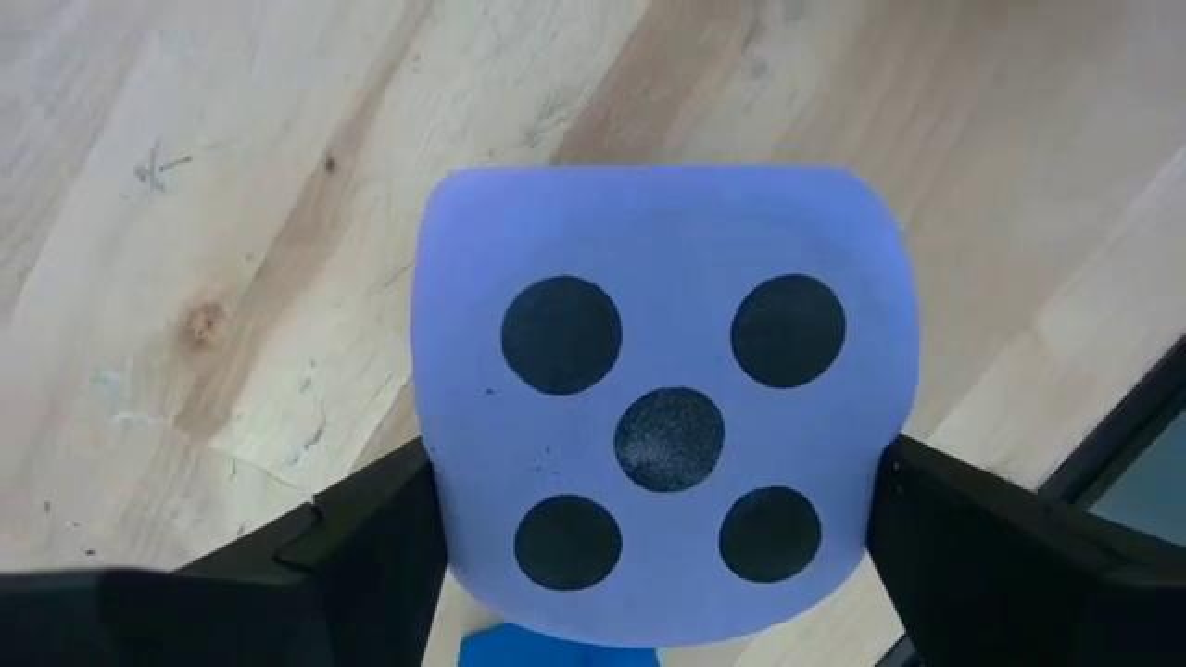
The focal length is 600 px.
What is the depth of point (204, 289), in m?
0.161
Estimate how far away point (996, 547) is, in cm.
7.0
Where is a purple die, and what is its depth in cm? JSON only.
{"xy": [664, 399], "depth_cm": 9.0}
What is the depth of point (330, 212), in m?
0.156
